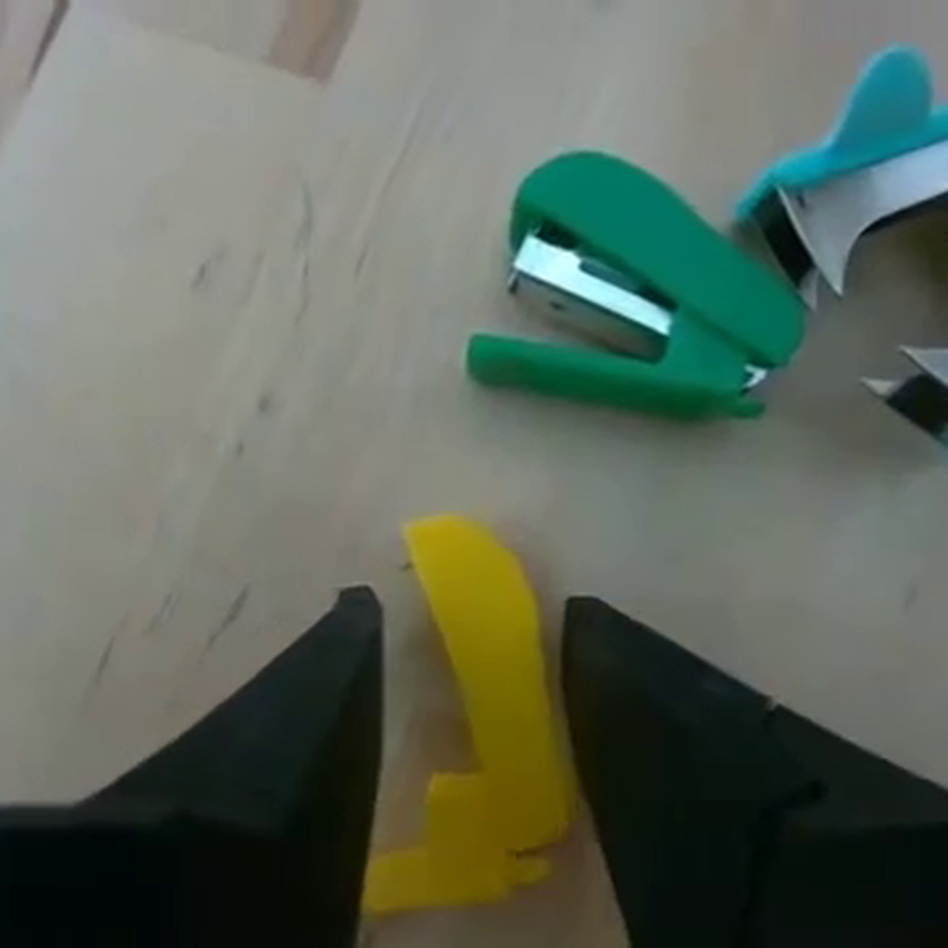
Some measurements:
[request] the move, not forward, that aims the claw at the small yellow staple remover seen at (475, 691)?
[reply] The offset is 0.0 cm to the left and 0.6 cm down.
